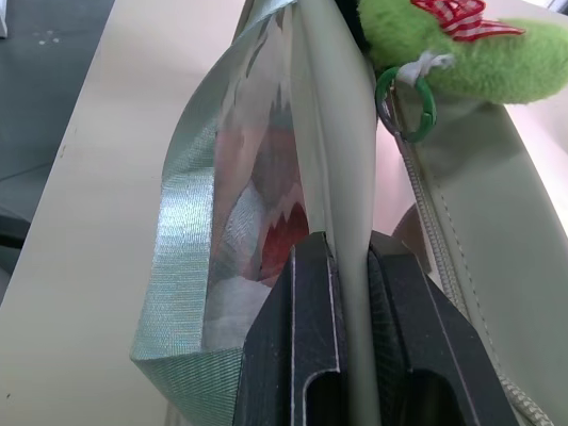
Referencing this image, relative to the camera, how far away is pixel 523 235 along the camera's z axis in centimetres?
10.5

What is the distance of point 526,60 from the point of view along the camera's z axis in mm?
114

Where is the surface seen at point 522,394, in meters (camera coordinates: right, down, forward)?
(0.049, 0.038, 0.083)

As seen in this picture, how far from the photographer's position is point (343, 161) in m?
0.09

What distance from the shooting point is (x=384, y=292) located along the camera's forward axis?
0.07 metres

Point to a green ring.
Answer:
[411, 103]

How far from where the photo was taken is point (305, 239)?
8.3cm

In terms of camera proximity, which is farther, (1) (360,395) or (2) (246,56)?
(2) (246,56)

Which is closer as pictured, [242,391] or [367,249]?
[242,391]

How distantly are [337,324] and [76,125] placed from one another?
0.27m

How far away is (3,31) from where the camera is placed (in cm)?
109.2

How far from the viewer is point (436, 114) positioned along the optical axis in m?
0.12

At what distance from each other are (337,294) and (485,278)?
52 millimetres

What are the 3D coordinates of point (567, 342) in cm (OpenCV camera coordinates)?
(6.4, 2.9, 9.1)

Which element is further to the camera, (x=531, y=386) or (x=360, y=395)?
(x=531, y=386)

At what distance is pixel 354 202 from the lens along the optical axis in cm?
8.5

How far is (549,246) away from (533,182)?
19 mm
